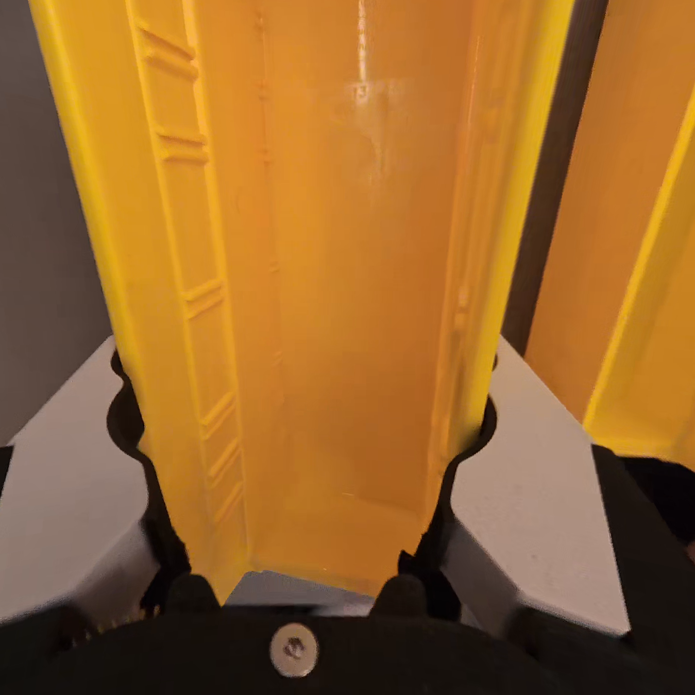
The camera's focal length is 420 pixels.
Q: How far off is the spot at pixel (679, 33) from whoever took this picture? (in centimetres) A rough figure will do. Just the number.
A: 17
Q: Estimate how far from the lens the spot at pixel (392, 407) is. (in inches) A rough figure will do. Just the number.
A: 8
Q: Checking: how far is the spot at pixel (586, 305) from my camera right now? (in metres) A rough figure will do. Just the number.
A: 0.23
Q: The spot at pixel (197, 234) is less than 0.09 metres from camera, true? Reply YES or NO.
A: NO
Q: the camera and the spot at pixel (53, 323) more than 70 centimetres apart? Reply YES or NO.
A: NO
